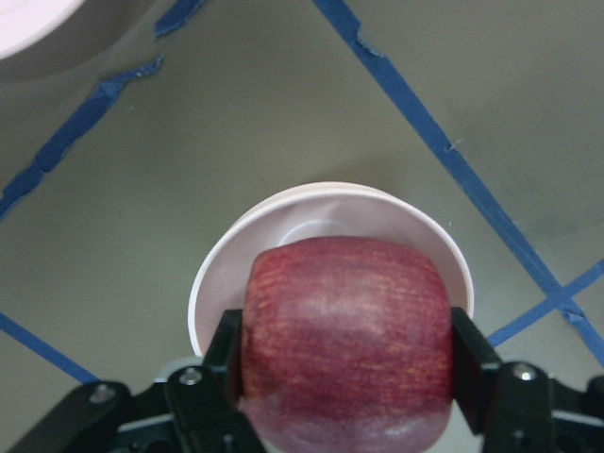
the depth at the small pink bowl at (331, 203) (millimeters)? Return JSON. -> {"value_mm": 201}
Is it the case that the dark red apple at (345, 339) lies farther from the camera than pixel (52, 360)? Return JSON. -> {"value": false}
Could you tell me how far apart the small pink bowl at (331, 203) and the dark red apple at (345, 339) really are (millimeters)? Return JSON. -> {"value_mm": 86}
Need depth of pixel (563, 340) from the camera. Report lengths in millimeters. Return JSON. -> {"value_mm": 267}
